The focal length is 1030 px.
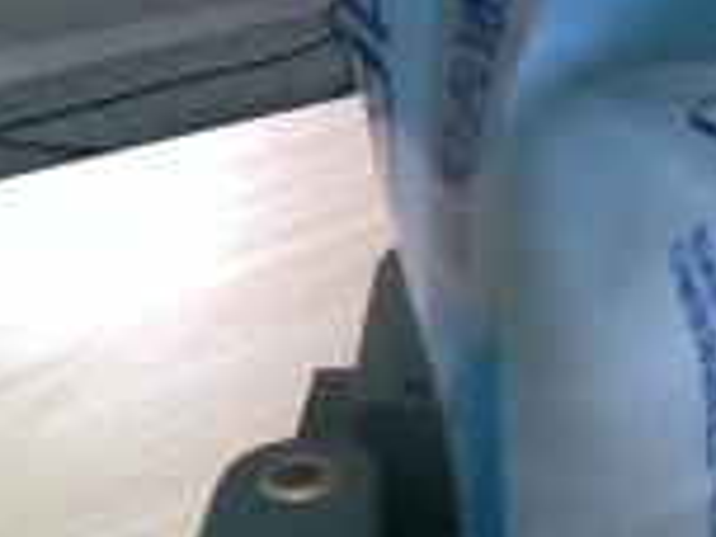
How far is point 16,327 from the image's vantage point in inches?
13.68

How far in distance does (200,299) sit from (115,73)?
133.1 centimetres

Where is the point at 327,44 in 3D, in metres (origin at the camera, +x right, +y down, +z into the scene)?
(-0.048, -0.387, 1.776)

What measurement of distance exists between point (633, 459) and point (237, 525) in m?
0.027

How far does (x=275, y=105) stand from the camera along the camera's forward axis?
5.308 ft

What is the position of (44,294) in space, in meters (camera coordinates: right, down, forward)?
(-0.105, 0.009, 0.359)

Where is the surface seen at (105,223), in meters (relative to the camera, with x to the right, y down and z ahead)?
(-0.092, -0.017, 0.389)

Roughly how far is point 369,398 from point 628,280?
3.0 cm

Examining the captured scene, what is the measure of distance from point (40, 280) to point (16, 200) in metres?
0.046

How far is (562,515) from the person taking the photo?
0.068m

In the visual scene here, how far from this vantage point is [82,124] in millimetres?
1528

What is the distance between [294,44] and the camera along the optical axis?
1757 millimetres

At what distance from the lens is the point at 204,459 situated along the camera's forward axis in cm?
31.7

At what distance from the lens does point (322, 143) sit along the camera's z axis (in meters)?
0.440

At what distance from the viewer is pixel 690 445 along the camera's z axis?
6.6 centimetres

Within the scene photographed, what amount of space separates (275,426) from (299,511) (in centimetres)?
26.1

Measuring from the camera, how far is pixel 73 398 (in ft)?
1.078
